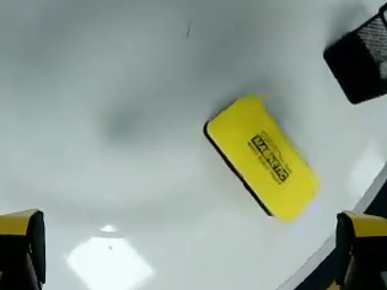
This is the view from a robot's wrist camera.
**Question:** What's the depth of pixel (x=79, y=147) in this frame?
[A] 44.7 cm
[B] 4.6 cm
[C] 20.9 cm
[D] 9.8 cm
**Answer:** C

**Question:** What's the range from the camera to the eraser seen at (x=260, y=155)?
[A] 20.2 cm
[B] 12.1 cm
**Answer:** A

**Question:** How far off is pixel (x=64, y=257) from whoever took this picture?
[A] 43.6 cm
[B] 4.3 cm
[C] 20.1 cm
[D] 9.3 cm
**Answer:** C

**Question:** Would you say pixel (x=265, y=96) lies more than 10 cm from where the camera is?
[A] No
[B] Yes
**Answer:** B

